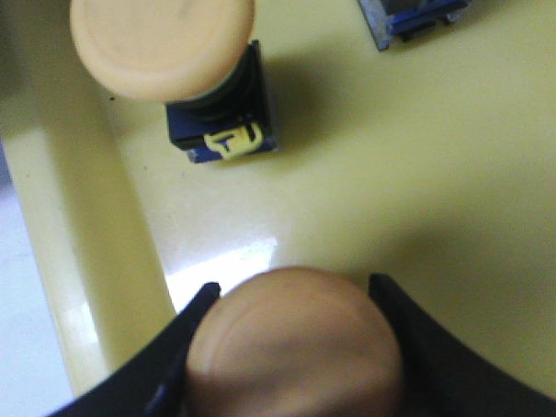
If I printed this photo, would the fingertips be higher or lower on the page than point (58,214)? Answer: lower
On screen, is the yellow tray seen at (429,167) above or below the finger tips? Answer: above
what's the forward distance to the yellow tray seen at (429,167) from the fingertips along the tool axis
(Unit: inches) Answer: 2.1
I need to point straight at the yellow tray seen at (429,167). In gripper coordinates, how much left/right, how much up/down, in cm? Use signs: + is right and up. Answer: [+4.5, +2.3]
